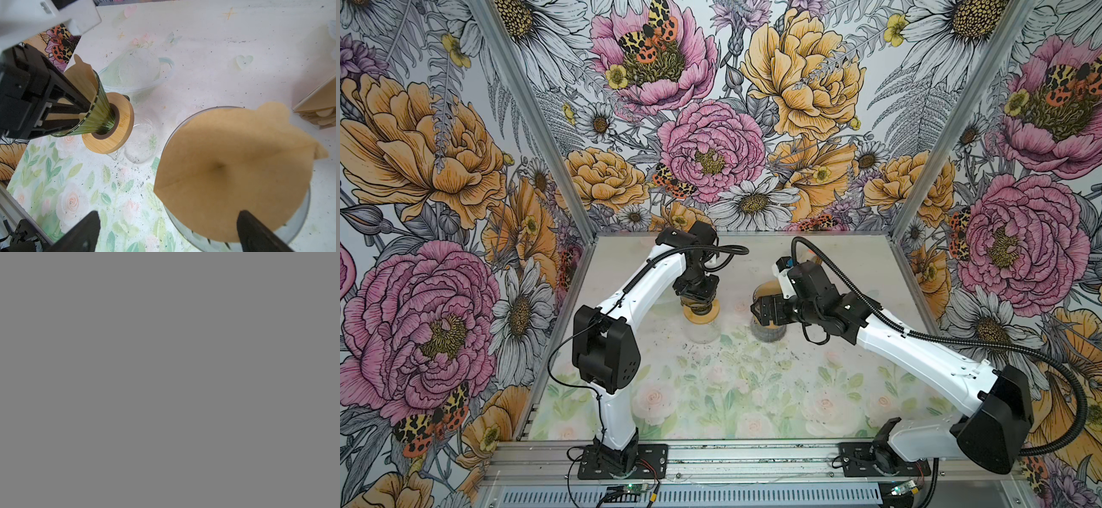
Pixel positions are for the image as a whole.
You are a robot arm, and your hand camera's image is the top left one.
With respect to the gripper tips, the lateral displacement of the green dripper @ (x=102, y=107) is 8.6 cm left.
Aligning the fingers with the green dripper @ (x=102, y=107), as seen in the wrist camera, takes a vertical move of 3.4 cm up.
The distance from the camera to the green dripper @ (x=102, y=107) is 19.1 cm.
